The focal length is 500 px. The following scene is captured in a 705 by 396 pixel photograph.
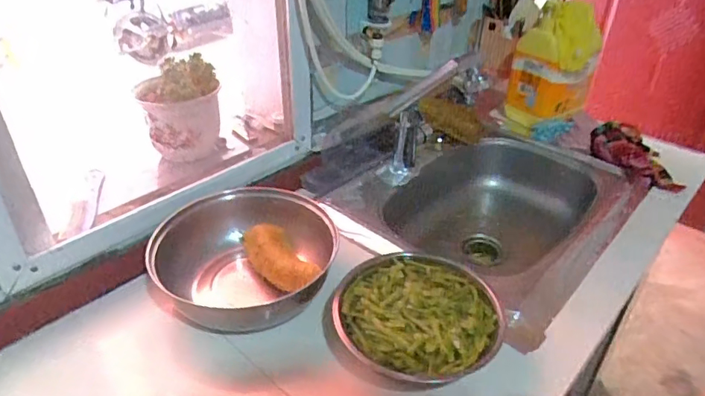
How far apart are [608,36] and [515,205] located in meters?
1.617

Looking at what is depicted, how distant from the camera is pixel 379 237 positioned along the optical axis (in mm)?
866

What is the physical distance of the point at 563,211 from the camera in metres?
1.176

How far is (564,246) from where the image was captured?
2.836 ft

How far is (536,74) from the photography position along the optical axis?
45.64 inches

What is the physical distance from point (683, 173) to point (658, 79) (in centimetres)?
162.8

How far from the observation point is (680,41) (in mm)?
2257

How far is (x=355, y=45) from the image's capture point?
1.003 metres

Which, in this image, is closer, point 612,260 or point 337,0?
point 612,260

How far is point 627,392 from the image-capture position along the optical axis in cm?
149.8

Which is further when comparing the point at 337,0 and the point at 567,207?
the point at 567,207

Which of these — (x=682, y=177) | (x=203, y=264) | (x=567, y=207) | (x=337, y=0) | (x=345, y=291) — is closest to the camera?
(x=345, y=291)

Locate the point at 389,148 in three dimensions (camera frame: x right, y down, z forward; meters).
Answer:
(0.083, -0.112, 1.135)

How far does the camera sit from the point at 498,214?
3.833 ft

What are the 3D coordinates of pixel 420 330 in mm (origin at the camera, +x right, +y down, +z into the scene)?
(87, 170, 640)

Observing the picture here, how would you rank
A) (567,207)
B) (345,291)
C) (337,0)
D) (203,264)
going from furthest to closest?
(567,207)
(337,0)
(203,264)
(345,291)

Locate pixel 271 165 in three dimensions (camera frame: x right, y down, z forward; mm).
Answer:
(-156, -63, 968)

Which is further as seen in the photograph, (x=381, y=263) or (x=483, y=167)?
(x=483, y=167)

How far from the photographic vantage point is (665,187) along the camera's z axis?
1030 millimetres

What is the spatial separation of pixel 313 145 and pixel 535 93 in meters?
0.565

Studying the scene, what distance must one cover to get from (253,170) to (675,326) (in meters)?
1.560

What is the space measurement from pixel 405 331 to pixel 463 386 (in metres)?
0.095

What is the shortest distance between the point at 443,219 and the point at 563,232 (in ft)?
0.974
